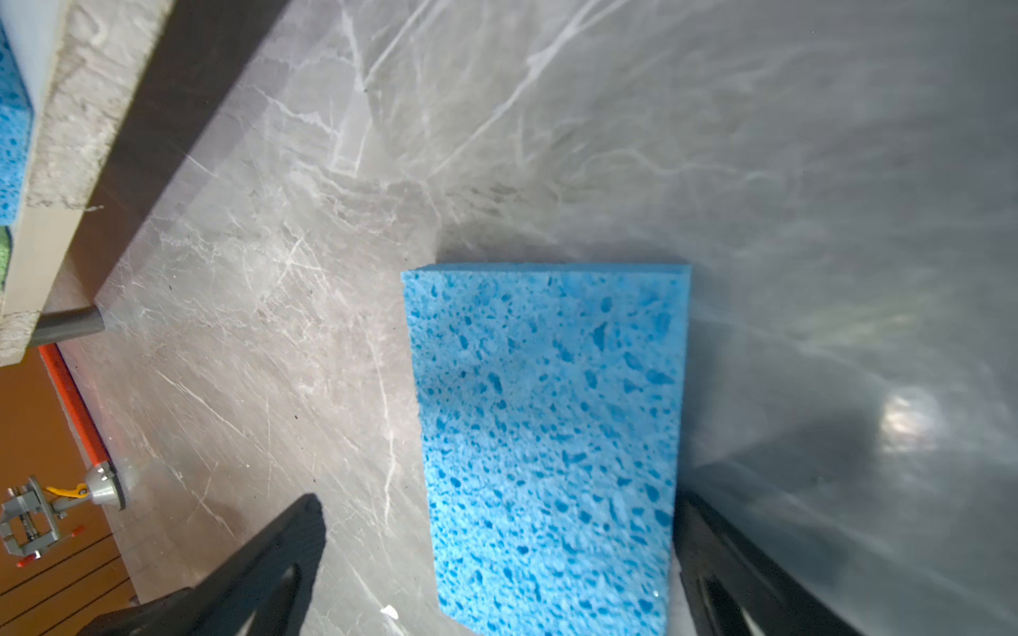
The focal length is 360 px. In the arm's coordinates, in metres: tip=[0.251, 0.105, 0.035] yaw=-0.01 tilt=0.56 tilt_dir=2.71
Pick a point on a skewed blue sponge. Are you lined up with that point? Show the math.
Skewed blue sponge: at (549, 350)
Spot straight below the gripper: (518, 489)
Gap right in the picture ≈ 0.008 m
Gap up in the picture ≈ 0.041 m
Picture right, in the arm's axes = (cos(yaw), sin(yaw)) = (cos(-0.01), sin(-0.01)) = (1.000, -0.010)
Picture up, in the arm's axes = (-sin(yaw), cos(yaw)) = (0.010, 1.000)
Move = gap right × picture right + gap up × picture up = 0.008 × (1.000, -0.010) + 0.041 × (0.010, 1.000) = (0.008, 0.041) m
Target = tip + move = (0.251, 0.105) + (0.008, 0.041) = (0.259, 0.146) m
Length of the move = √(0.008² + 0.041²) = 0.042 m
Lined up (within 0.02 m)? 0.042 ≥ 0.02, so no
